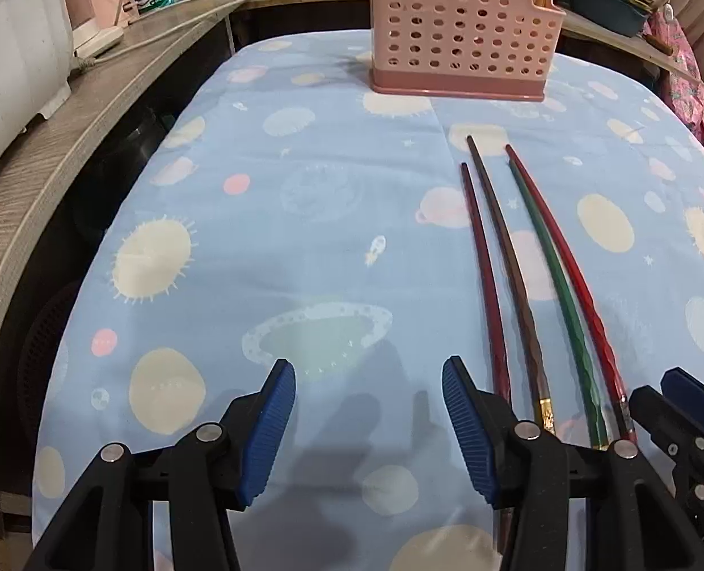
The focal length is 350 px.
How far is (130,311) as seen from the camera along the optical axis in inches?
7.10

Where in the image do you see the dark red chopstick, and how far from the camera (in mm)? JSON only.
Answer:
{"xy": [485, 278], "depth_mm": 179}

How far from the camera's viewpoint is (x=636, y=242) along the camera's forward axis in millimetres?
189

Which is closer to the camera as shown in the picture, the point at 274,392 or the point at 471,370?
the point at 274,392

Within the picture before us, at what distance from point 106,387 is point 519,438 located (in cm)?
19.9

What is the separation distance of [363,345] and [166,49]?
35.4 centimetres

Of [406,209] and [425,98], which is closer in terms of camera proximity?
[406,209]

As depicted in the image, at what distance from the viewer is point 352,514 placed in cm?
12.6

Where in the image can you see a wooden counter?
(26,177)

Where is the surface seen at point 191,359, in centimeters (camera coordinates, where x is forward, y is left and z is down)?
(16.5, 8.3, 3.9)

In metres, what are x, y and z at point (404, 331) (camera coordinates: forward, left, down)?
(0.169, -0.025, 0.023)

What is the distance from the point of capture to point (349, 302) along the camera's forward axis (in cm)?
17.8

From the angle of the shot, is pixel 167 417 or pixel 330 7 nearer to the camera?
pixel 167 417

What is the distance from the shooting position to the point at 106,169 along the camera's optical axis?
396 millimetres

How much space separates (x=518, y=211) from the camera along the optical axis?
0.675 feet

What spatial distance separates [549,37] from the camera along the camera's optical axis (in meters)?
0.228

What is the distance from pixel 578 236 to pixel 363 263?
0.145 metres

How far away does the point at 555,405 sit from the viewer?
5.62 inches

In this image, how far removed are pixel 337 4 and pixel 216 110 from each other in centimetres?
40.6
